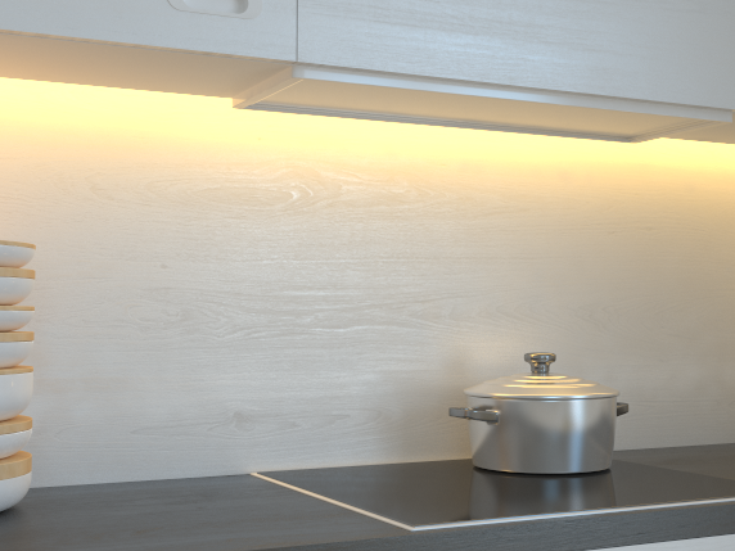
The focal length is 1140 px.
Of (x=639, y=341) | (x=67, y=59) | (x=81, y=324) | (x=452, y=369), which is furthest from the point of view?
(x=639, y=341)

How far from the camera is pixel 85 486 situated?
175cm

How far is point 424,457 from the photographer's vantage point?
2.03 m

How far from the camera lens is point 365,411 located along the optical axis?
1.98 m

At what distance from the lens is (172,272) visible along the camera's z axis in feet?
6.03

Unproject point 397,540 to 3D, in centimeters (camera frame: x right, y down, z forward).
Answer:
(4, 31, 134)

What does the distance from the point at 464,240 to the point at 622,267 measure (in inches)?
14.4

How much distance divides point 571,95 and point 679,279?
2.29 ft

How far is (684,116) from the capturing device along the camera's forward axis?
1845 millimetres

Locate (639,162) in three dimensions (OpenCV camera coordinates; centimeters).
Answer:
(54, -23, 227)

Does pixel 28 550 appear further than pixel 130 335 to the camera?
No

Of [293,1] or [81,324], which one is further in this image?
[81,324]

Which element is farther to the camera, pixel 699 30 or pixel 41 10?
pixel 699 30

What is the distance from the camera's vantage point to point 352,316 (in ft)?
6.49

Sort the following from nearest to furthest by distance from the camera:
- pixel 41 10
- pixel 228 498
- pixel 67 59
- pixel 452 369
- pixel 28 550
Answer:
pixel 28 550, pixel 41 10, pixel 67 59, pixel 228 498, pixel 452 369

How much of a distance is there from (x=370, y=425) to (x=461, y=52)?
2.27 ft

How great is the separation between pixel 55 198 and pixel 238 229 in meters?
0.30

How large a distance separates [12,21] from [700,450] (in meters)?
1.52

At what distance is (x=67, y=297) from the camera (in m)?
1.76

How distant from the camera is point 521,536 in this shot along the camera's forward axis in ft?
4.65

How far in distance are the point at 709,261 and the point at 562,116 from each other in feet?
2.10

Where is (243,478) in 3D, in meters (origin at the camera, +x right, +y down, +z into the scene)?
(-0.20, 0.32, 1.83)

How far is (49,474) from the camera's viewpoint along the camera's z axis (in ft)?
5.72
